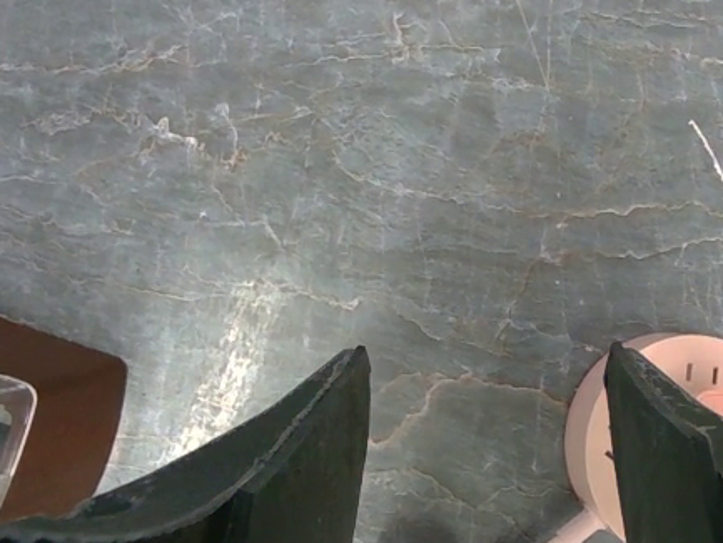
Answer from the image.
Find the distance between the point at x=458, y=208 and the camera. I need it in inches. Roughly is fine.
It's 13 in away.
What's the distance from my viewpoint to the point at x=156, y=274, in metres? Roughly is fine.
0.32 m or so.
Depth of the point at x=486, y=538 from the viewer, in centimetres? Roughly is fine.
Looks like 32 cm.
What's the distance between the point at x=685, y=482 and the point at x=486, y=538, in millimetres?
That's roughly 254 mm.
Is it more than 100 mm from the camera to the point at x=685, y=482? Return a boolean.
False
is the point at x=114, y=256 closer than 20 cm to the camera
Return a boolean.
False
